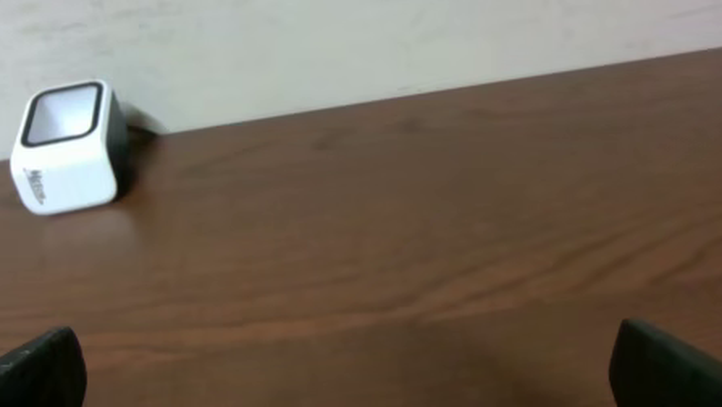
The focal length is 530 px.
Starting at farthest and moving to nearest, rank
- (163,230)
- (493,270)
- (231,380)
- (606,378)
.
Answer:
1. (163,230)
2. (493,270)
3. (231,380)
4. (606,378)

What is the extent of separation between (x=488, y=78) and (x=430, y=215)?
25.9cm

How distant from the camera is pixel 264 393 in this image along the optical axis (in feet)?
0.946

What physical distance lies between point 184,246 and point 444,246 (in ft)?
0.664

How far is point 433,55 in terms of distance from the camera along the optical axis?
0.574 meters

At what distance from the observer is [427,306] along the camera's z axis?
12.85 inches

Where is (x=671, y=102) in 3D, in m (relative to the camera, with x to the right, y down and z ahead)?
(0.295, -0.096, 0.504)

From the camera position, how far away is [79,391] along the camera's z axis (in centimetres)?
9.1

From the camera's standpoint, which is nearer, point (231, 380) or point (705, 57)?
point (231, 380)

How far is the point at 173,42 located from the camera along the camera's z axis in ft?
1.784

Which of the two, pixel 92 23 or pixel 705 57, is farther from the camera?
pixel 705 57

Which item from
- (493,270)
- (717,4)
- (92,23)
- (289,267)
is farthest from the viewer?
(717,4)

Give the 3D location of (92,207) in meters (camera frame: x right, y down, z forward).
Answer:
(-0.252, 0.004, 0.481)

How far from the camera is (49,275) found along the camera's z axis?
402 millimetres

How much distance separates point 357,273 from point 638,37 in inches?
17.57

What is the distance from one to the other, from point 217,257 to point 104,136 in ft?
0.574

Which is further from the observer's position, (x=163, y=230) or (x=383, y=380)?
(x=163, y=230)

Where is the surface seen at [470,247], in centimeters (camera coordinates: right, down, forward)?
(7.5, 3.0, 36.5)

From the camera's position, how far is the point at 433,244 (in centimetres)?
37.4

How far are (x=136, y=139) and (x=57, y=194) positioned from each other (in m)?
0.149

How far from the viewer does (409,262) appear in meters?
0.363

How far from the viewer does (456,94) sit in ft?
1.905

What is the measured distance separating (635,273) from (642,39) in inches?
14.64
